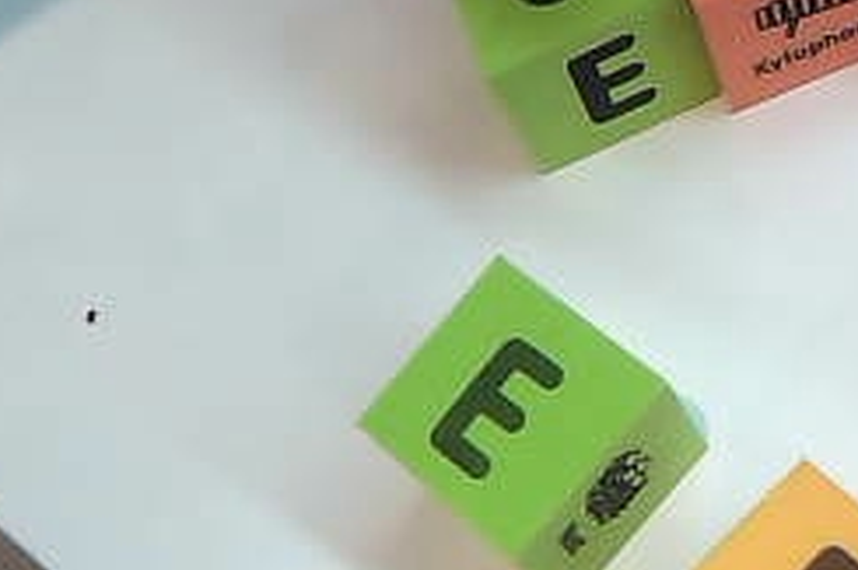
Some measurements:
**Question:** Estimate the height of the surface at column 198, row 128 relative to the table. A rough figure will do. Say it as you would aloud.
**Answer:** Zero centimetres.

